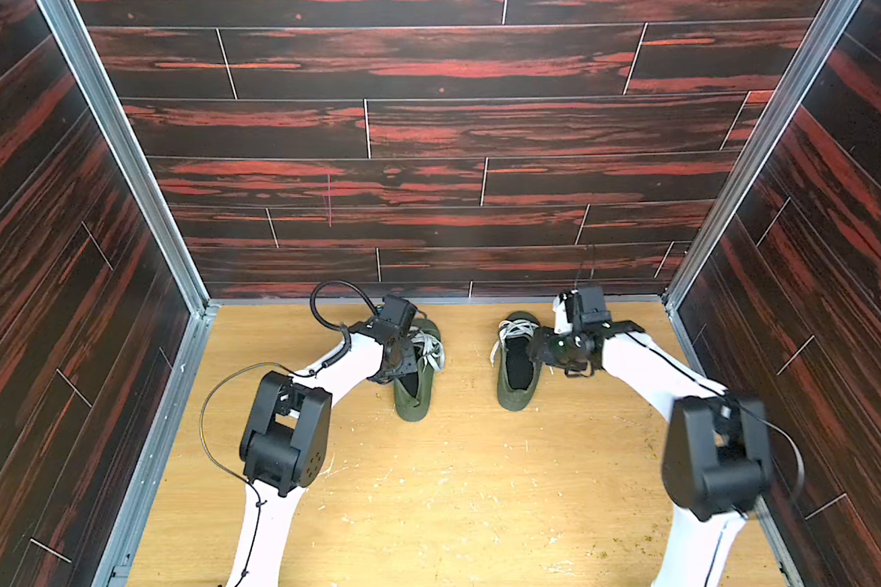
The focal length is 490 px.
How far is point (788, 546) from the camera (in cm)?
89.3
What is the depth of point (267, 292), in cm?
124.7
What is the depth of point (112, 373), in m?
0.919
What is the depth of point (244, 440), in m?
0.613
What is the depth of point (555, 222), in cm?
106.9
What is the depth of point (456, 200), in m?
1.018
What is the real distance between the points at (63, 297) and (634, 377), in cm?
86.7
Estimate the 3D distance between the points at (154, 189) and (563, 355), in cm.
86.9
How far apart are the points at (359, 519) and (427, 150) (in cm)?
69.4
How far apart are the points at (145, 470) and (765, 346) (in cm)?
123.1
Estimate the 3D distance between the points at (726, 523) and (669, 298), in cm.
81.0
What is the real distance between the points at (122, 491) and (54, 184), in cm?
56.1
